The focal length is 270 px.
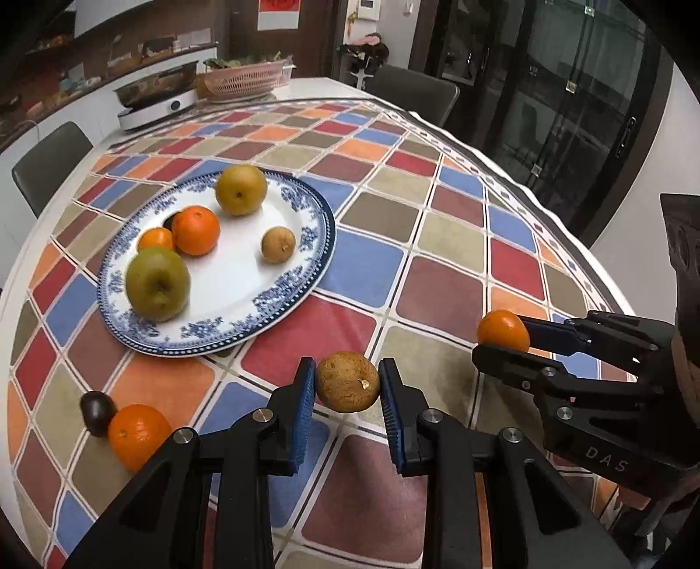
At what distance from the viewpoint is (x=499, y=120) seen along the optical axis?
1015 millimetres

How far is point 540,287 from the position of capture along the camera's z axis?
22.2 cm

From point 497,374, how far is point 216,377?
6.33 inches

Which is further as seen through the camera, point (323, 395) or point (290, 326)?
point (290, 326)

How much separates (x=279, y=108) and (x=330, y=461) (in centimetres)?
63.8

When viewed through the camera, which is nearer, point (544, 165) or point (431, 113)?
point (431, 113)

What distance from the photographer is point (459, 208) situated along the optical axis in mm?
281

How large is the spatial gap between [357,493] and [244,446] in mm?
86

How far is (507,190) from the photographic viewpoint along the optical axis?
0.345 metres

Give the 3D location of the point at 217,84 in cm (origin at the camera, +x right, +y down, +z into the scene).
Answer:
(-32.7, -53.8, 46.1)

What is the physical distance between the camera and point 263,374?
5.89 inches

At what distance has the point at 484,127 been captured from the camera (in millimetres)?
1163

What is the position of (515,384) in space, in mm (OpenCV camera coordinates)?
(84, 43, 110)

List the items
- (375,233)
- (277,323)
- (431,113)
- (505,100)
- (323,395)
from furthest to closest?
(505,100) > (431,113) > (375,233) > (277,323) > (323,395)

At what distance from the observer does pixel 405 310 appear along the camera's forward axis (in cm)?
18.7

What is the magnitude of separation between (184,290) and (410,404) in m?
0.147

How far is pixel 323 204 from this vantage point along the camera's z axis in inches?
8.95
